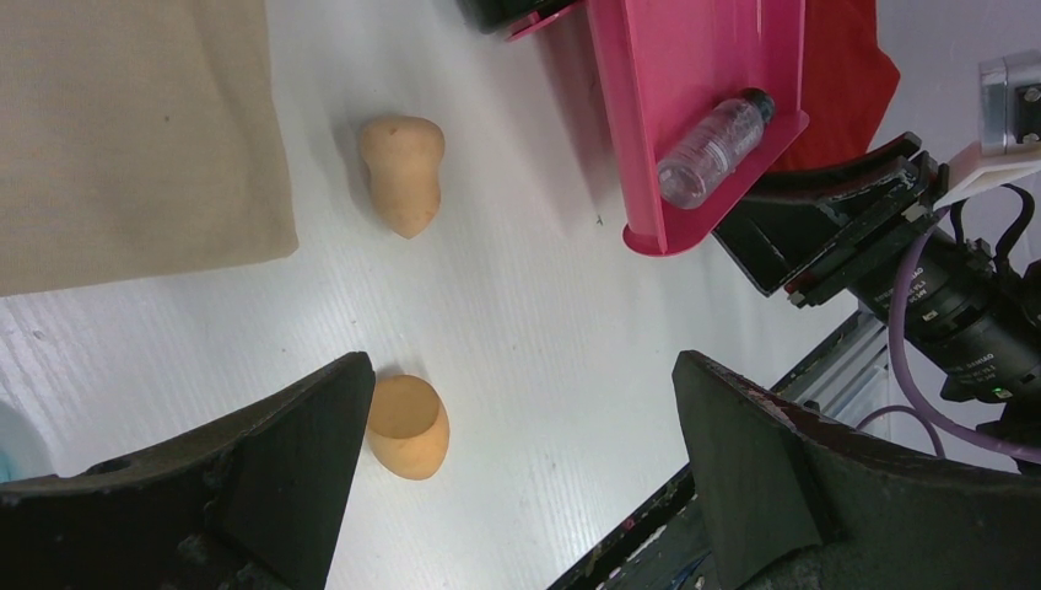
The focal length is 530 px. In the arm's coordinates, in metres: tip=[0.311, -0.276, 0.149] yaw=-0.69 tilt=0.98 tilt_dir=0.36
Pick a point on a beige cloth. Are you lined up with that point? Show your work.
Beige cloth: pixel (135, 135)
Going straight down, the gripper lands at: (355, 318)
Offset right in the picture ~ -0.085 m
Offset up in the picture ~ 0.074 m
Picture right, in the arm's axes = (cos(yaw), sin(yaw)) = (cos(-0.69), sin(-0.69)) = (0.771, -0.637)
Picture up, in the arm's axes = (-sin(yaw), cos(yaw)) = (0.637, 0.771)
Move = offset right * picture right + offset up * picture up = -0.085 * (0.771, -0.637) + 0.074 * (0.637, 0.771) = (-0.018, 0.111) m
New position = tip + move = (0.311, -0.276) + (-0.018, 0.111) = (0.293, -0.165) m
Length of the move = sqrt((-0.018)**2 + 0.111**2) = 0.112 m
Lined up (within 0.02 m)? 0.112 >= 0.02, so no
